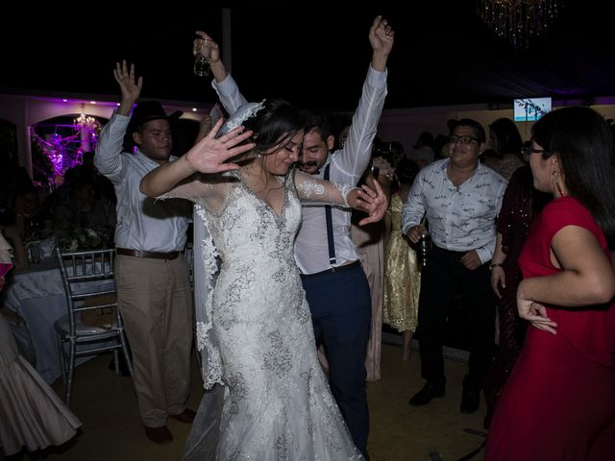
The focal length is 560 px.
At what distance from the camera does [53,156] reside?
13352 millimetres

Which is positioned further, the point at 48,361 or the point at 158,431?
the point at 48,361

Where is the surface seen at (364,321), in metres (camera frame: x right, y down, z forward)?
(0.27, 0.43, 2.64)

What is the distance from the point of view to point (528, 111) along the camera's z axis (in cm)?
1291

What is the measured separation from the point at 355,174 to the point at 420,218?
122cm

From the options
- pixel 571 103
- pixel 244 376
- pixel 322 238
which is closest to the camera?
pixel 244 376

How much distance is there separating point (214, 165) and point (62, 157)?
1308 cm

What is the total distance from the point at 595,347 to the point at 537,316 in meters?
0.18

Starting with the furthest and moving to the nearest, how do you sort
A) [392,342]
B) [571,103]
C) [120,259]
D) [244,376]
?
[571,103] > [392,342] > [120,259] > [244,376]

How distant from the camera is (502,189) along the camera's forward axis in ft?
11.6

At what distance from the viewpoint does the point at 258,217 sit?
2148 millimetres

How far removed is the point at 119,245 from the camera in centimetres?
326

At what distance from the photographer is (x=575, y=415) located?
169 centimetres

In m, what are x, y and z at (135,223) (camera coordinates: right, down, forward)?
(-1.00, -0.04, 3.23)

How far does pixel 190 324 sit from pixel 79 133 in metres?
11.7

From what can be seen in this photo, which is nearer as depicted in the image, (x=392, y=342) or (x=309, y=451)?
(x=309, y=451)

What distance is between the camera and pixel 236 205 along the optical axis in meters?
2.14

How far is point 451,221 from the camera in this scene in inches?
142

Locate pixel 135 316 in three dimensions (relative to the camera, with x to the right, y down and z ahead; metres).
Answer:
(-0.99, 0.49, 3.20)

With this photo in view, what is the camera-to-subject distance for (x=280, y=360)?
87.0 inches

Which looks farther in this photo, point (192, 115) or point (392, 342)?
point (192, 115)

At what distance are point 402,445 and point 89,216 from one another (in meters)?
4.10

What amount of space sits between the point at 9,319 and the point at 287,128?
2.42 meters
